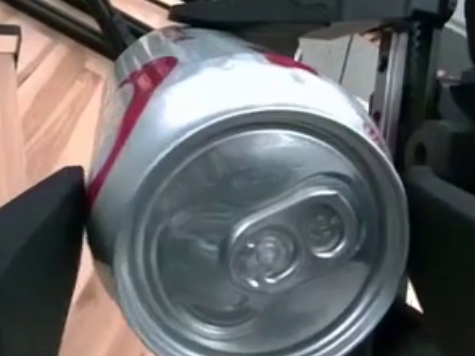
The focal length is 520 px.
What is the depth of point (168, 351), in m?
0.096
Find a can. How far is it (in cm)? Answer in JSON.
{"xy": [250, 227], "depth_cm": 9.6}
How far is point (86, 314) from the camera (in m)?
0.485
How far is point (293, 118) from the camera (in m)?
0.093
